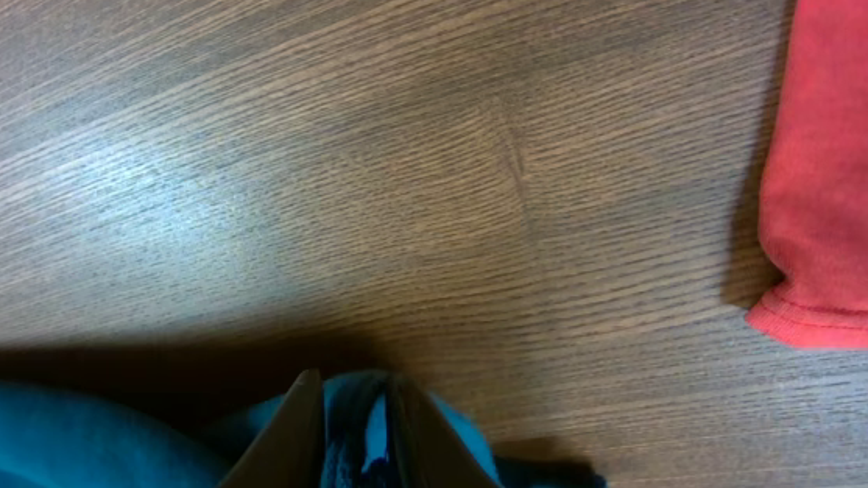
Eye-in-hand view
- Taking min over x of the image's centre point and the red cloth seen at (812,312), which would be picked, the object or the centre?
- The centre
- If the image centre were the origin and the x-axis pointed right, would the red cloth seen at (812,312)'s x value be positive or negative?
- Positive
